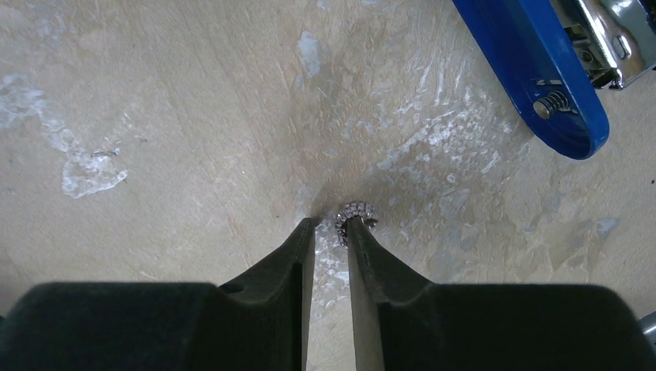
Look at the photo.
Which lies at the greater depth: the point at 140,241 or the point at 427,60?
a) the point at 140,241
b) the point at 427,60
a)
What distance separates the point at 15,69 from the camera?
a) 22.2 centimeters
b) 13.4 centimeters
b)
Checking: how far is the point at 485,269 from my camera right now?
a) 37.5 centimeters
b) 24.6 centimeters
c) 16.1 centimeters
c)
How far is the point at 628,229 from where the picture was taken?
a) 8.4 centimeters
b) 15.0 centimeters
b)
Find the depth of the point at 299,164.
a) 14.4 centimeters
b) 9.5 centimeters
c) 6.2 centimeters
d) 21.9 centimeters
a)
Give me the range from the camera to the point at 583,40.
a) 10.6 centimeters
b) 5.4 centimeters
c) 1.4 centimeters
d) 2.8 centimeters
a)
